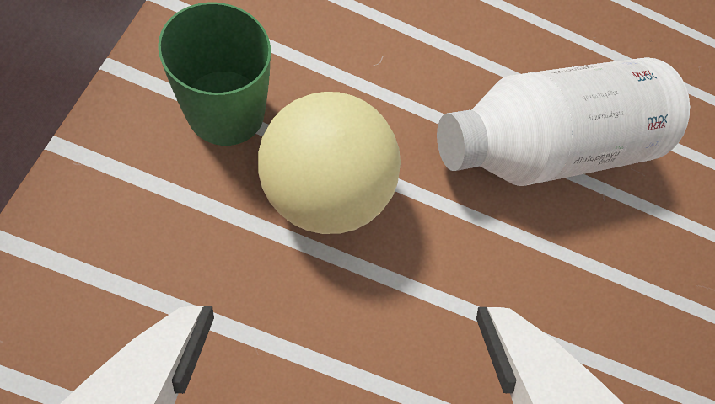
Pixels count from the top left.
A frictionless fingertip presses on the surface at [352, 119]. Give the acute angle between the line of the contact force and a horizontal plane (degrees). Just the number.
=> 74
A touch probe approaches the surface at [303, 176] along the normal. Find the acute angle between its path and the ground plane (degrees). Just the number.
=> 52
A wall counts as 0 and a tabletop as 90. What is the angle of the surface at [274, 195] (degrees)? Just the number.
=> 12
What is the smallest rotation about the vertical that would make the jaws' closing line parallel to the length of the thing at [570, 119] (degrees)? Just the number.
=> 15
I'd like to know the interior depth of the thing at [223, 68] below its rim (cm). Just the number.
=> 5
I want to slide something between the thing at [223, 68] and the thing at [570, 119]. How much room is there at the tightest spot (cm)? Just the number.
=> 9
